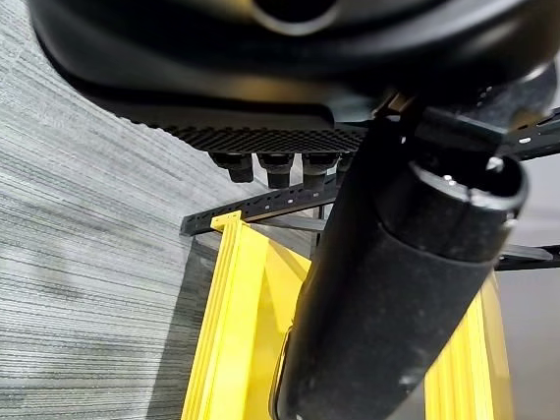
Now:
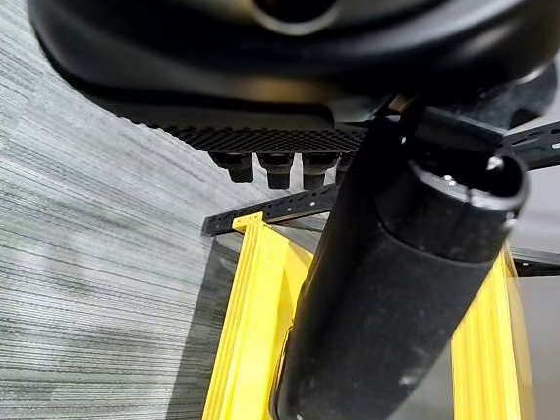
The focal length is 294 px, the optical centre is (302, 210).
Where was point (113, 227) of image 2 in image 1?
[85, 228]
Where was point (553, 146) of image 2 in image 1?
[520, 141]
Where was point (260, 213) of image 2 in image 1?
[239, 212]
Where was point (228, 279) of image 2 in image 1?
[208, 279]
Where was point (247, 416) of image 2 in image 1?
[226, 417]
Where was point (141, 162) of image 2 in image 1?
[114, 161]
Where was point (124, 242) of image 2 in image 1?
[97, 243]
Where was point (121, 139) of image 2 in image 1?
[92, 136]
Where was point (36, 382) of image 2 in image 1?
[6, 389]
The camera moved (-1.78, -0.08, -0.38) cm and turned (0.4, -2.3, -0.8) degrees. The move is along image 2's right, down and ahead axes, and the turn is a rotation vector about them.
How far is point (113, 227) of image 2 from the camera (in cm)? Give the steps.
In image 1: (85, 228)
Lens distortion: small
Corrected for the turn = (85, 228) rotated by (-0.4, 2.3, 0.8) degrees = (102, 227)
Parallax in x = 102 − 113 = -11 px
Pixels from centre = 102 − 302 = -200 px
Depth = (focal length × move right − pixels from centre × move ahead) / parallax = (294 × (-1.78) − (-200) × (-0.38)) / (-11) = (-523.32 − 76) / (-11) = -599.32 / (-11) = 54.5 cm
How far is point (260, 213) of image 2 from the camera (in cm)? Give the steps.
In image 1: (239, 212)
Lens distortion: small
Corrected for the turn = (239, 212) rotated by (-0.4, 2.3, 0.8) degrees = (251, 213)
Parallax in x = 251 − 260 = -9 px, too small to triangulate
Estimated depth ≈ 59.3 cm
